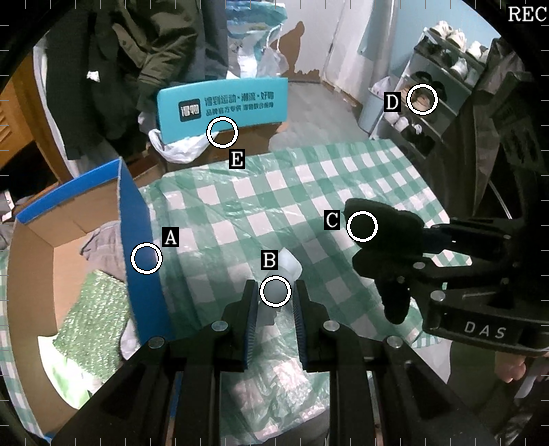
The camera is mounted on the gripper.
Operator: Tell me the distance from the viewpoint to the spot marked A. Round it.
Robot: 21 centimeters
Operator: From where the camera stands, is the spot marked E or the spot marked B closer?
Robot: The spot marked B
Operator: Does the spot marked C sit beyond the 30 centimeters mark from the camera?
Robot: No
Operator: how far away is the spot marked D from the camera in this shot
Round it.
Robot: 73 centimeters
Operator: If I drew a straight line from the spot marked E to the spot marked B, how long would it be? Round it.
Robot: 49 centimeters
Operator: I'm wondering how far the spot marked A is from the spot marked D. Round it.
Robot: 129 centimeters
